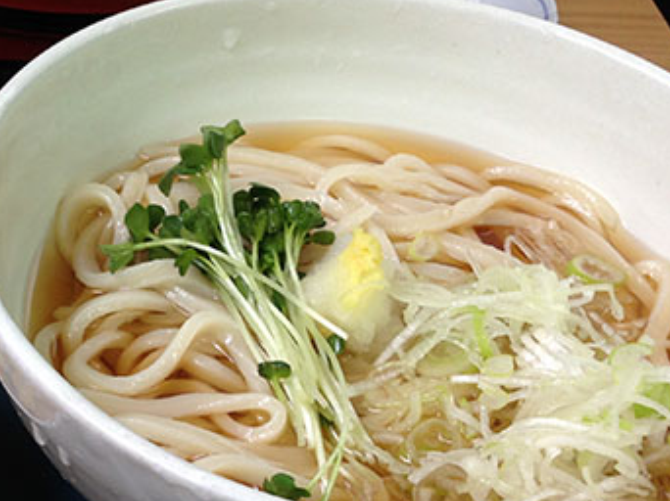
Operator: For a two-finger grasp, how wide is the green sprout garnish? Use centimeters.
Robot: about 3.3 centimeters
